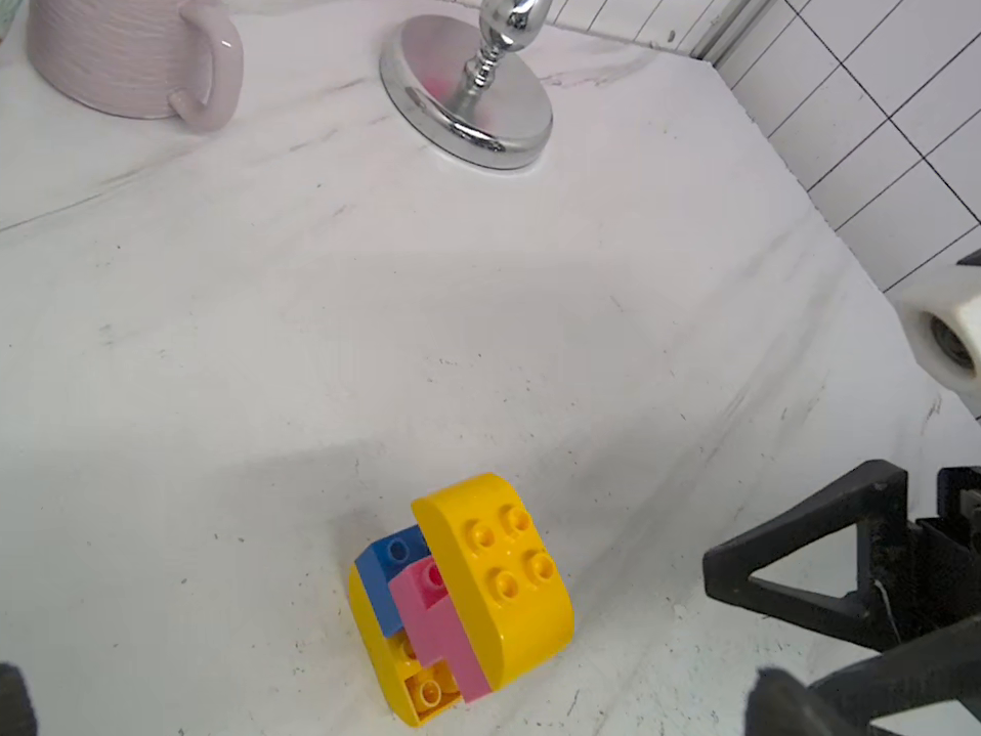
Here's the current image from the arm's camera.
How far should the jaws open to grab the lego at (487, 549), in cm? 3.7 centimeters
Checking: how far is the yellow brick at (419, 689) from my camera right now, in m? 0.270 meters
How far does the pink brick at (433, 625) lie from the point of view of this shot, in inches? 9.7 inches
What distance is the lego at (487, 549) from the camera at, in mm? 229 millimeters
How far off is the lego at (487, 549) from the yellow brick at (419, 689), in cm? 7.9 centimeters
